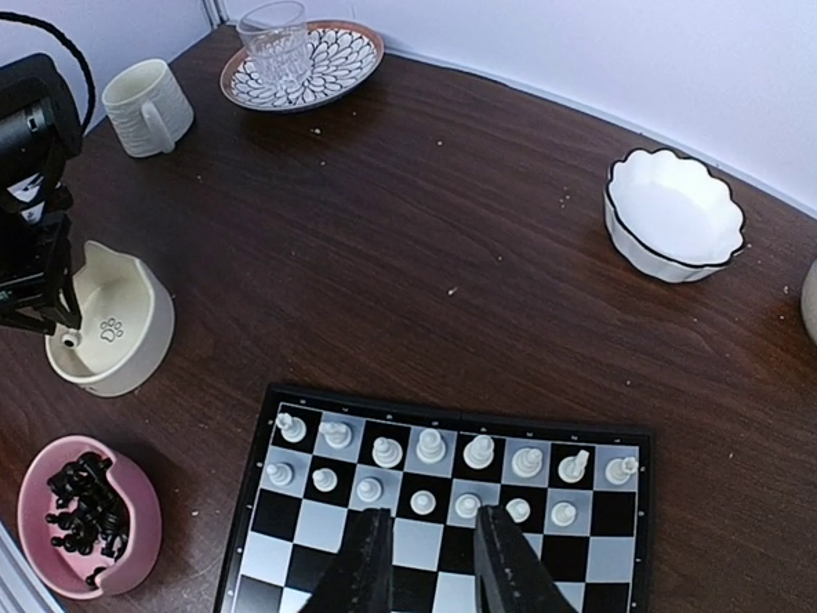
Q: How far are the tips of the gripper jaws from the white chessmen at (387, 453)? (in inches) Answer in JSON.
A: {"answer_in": 8.1}
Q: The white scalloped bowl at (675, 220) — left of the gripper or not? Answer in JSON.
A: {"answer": false}
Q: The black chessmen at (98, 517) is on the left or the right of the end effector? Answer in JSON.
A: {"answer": "left"}
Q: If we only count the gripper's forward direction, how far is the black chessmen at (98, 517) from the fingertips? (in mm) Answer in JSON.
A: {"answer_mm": 102}
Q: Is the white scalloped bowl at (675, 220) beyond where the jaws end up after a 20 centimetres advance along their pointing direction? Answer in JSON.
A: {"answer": true}
